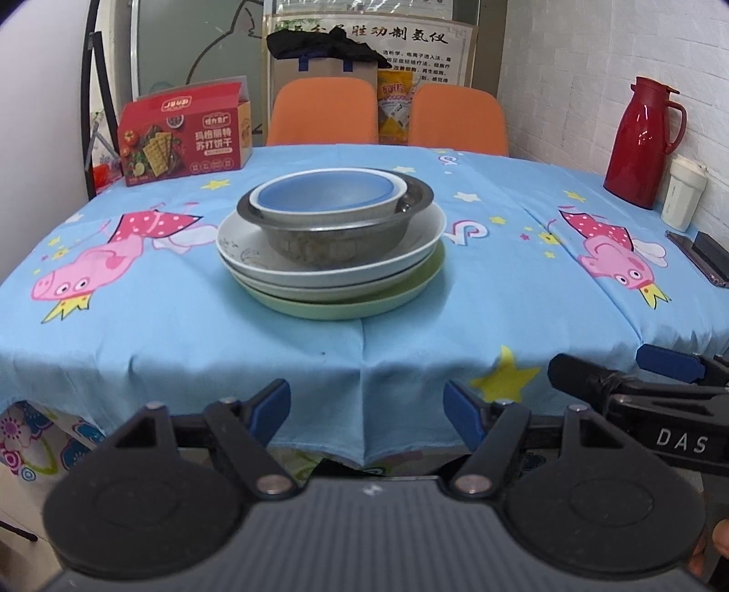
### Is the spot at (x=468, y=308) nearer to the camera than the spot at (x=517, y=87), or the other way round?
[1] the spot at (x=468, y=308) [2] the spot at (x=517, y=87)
1

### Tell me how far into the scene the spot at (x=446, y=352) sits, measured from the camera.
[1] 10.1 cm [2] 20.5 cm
2

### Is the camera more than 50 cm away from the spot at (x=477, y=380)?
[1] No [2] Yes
1

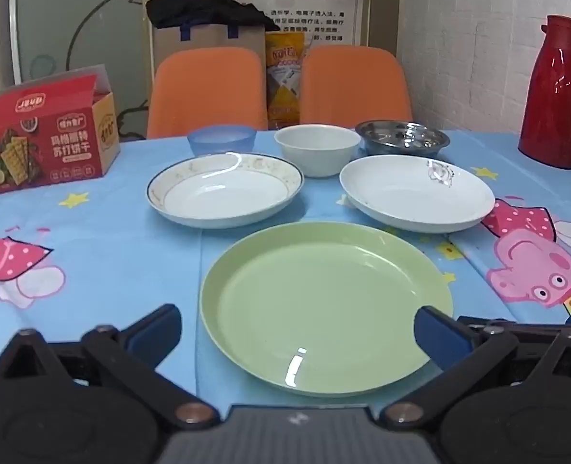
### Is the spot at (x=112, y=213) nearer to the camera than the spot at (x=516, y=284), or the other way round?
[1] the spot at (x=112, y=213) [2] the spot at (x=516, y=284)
2

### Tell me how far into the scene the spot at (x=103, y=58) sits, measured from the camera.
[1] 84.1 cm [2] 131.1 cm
2

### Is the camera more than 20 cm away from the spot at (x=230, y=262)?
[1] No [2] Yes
2

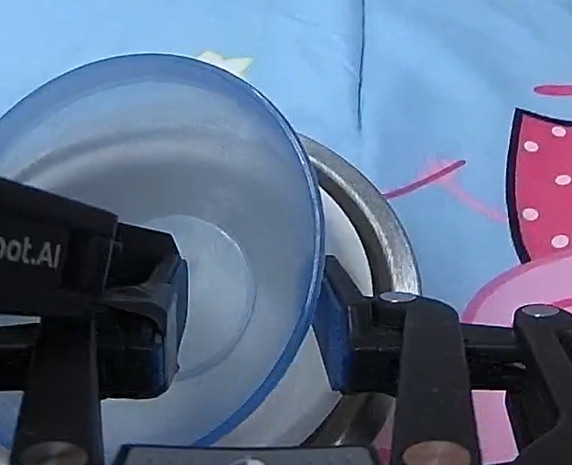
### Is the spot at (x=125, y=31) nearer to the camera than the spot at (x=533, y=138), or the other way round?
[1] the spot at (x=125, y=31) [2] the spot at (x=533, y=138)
2

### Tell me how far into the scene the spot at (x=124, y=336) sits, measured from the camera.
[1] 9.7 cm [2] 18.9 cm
1

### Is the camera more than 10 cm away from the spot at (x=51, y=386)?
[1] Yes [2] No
2

